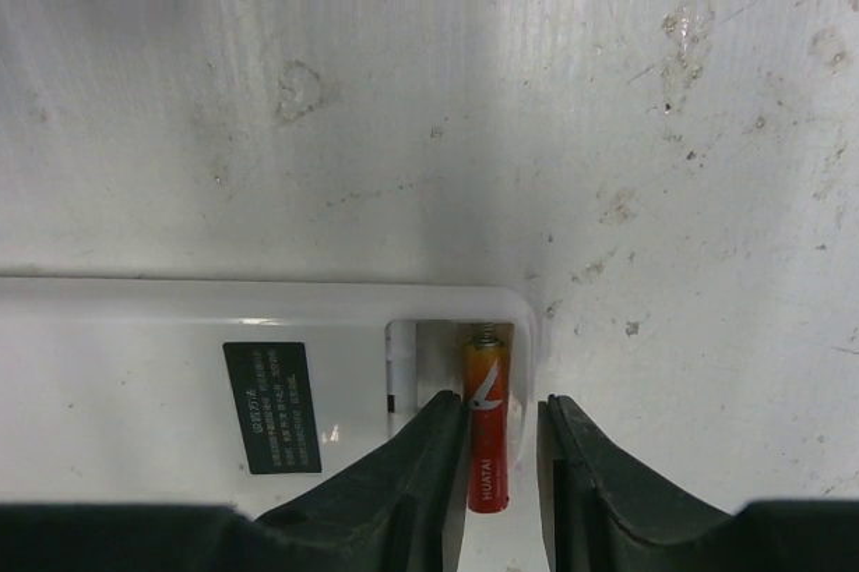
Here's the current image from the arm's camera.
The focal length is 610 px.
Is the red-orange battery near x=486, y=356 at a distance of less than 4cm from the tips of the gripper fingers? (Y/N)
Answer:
Y
